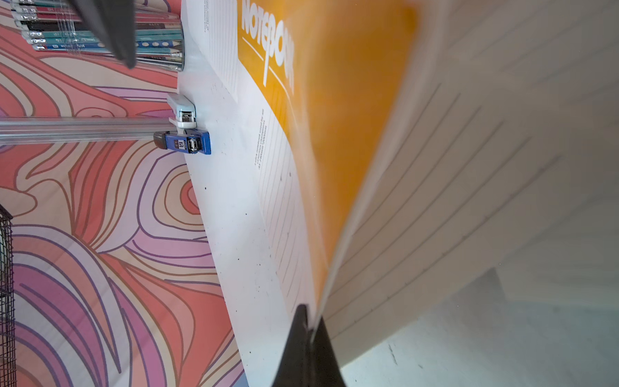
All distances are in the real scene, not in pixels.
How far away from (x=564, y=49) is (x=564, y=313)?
0.074 m

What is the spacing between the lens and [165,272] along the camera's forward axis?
0.466 meters

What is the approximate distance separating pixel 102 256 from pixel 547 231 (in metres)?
0.597

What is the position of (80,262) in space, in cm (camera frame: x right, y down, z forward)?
(-41.6, 11.7, 41.6)

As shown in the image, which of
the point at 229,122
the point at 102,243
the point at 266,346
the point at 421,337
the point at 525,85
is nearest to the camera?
the point at 525,85

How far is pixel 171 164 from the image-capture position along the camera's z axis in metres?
0.570

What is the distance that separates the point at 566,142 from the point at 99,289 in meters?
0.592

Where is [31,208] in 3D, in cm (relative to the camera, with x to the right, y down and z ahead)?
(-50.8, 2.6, 41.6)

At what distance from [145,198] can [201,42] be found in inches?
14.18

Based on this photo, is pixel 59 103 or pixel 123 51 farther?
pixel 59 103

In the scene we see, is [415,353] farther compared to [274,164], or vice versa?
[274,164]

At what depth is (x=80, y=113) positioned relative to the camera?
0.488 metres

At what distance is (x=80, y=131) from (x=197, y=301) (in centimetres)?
42.7

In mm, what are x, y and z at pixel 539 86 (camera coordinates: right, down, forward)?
(66, -29, 67)

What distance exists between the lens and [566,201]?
0.069 m

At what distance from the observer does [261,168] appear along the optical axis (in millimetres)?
225

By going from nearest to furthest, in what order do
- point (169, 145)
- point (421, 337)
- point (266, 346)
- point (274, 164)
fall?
1. point (421, 337)
2. point (274, 164)
3. point (266, 346)
4. point (169, 145)

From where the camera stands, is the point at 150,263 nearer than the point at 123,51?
No

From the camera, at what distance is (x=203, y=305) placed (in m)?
0.470

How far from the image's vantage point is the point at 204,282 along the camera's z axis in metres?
0.488

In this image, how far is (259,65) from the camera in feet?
0.619

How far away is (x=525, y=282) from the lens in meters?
0.082
